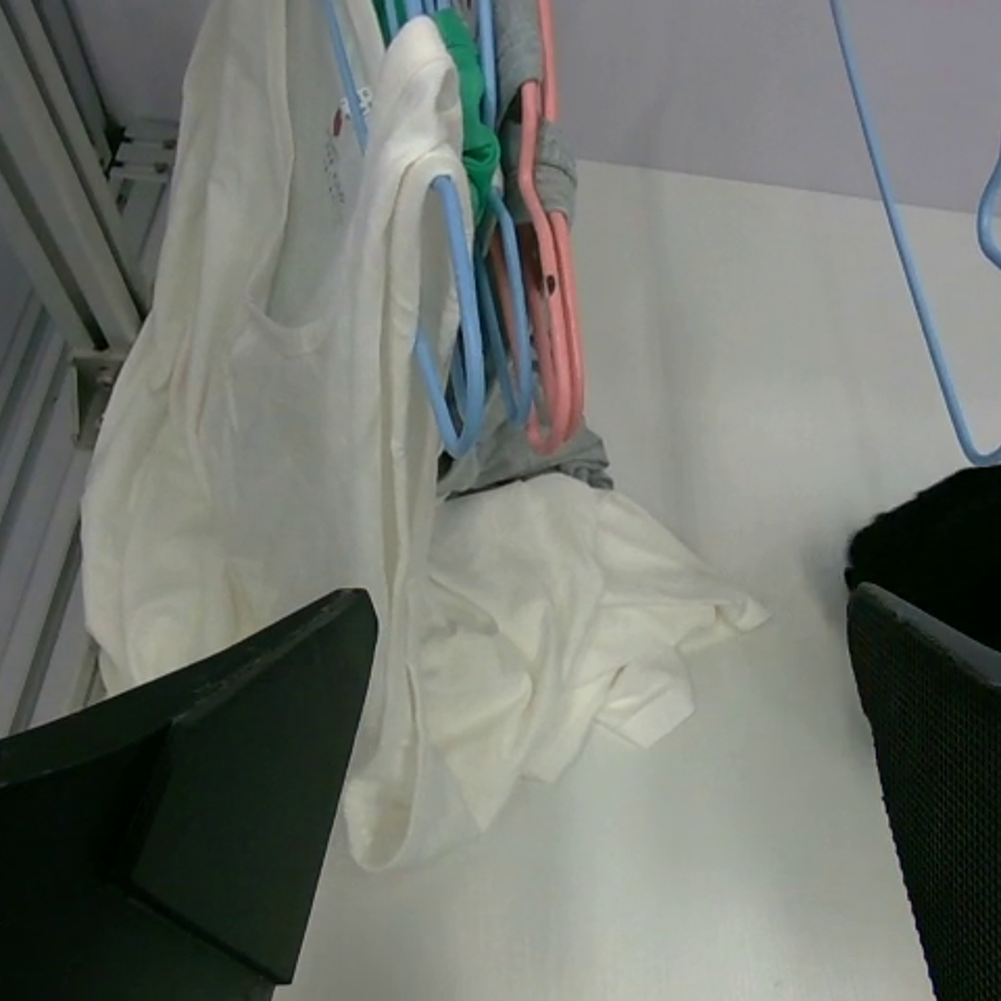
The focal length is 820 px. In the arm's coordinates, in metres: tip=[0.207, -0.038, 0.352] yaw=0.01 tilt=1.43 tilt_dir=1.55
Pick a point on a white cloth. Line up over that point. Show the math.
White cloth: at (261, 480)
Spot straight below the gripper: (484, 867)
Offset right in the image ≈ -0.124 m
Offset up in the image ≈ 0.142 m
Image right, in the arm's axes = (cos(yaw), sin(yaw)) = (cos(0.01), sin(0.01)) = (1.000, 0.010)
Image up, in the arm's axes = (-sin(yaw), cos(yaw)) = (-0.010, 1.000)
Move = offset right · image right + offset up · image up = -0.124 · (1.000, 0.010) + 0.142 · (-0.010, 1.000) = (-0.125, 0.141) m
Goal = tip + move = (0.207, -0.038) + (-0.125, 0.141) = (0.082, 0.103) m
Length of the move = √((-0.125)² + 0.141²) = 0.188 m
Already lined up (within 0.02 m)? 0.188 ≥ 0.02, so no
